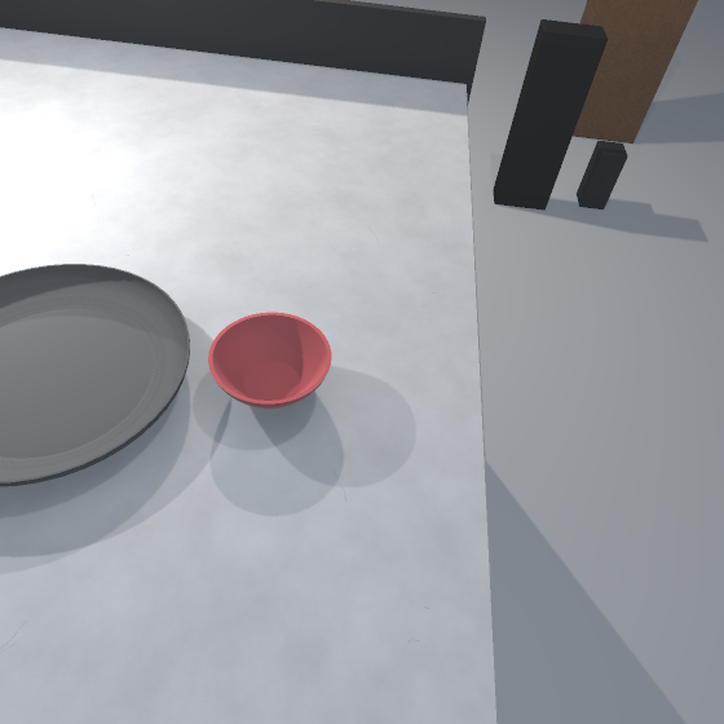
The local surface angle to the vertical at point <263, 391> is 90 degrees.
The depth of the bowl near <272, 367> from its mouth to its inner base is 4.0 centimetres.
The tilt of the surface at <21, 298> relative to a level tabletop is 26 degrees.
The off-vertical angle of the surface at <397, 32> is 0 degrees.
